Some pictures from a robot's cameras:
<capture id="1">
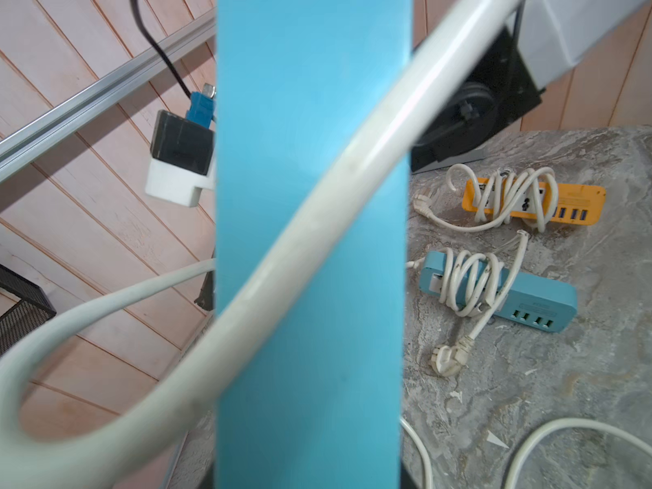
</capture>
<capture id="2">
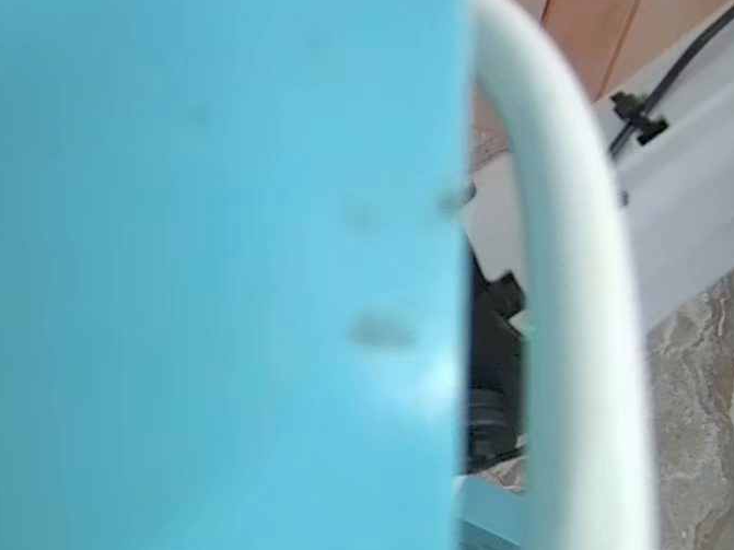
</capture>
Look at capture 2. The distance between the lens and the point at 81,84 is 4.7 centimetres.
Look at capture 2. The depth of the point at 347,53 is 5.2 centimetres.
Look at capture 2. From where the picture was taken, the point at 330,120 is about 5.2 centimetres away.
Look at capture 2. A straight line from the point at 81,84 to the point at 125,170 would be 0.6 centimetres long.
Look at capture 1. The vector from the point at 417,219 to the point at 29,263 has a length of 58.6 centimetres.
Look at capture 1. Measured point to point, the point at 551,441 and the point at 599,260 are 22.6 centimetres apart.
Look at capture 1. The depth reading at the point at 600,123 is 56.8 centimetres.
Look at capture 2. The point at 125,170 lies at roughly 4.8 centimetres from the camera.
